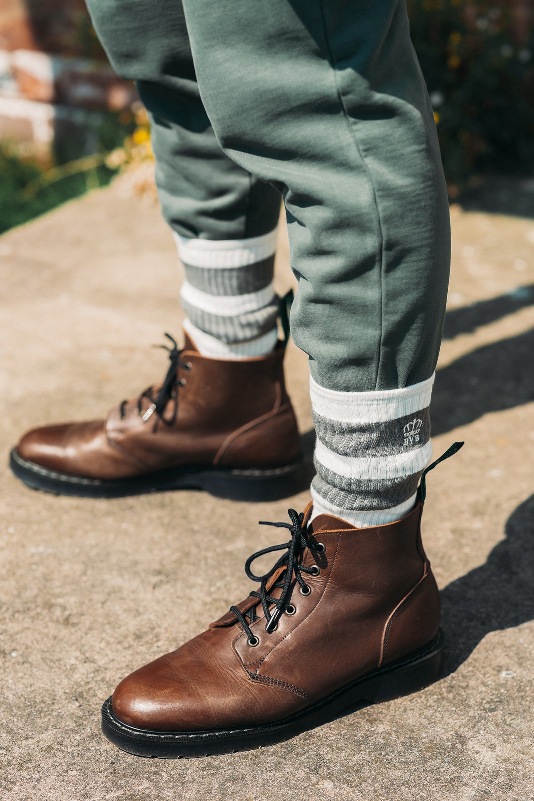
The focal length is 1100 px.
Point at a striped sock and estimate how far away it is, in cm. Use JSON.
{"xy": [369, 451], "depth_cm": 91.3}
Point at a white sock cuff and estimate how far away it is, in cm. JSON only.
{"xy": [370, 402], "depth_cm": 89.7}
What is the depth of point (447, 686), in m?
0.995
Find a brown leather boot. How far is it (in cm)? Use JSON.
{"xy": [292, 645], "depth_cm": 94.5}
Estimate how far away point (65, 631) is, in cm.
106.6
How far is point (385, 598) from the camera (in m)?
0.964
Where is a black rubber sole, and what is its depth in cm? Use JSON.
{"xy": [287, 727], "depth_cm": 94.6}
